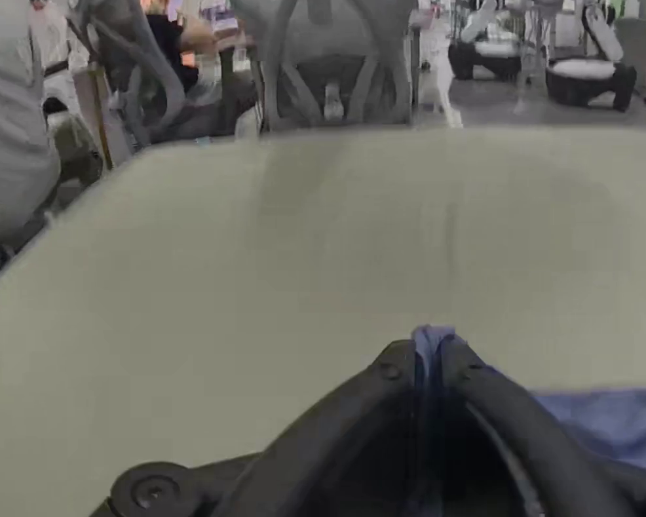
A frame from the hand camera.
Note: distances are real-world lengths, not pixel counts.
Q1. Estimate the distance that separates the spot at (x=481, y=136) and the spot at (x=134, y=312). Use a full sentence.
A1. In the real scene, the spot at (x=481, y=136) and the spot at (x=134, y=312) are separated by 75.2 cm, point to point.

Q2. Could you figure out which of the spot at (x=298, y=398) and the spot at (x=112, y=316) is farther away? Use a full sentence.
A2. In terms of distance to the camera, between the spot at (x=298, y=398) and the spot at (x=112, y=316) the larger belongs to the spot at (x=112, y=316).

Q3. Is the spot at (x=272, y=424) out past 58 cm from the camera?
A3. nope

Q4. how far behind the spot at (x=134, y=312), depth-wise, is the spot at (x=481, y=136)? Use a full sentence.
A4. Compared with the spot at (x=134, y=312), the spot at (x=481, y=136) is farther from the lens by 26.5 cm.

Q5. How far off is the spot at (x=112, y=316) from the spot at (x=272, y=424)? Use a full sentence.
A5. The real-world distance between the spot at (x=272, y=424) and the spot at (x=112, y=316) is approximately 29.5 cm.

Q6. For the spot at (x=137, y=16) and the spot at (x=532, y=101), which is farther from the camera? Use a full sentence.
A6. Between the spot at (x=137, y=16) and the spot at (x=532, y=101), the greater distance from the camera belongs to the spot at (x=532, y=101).

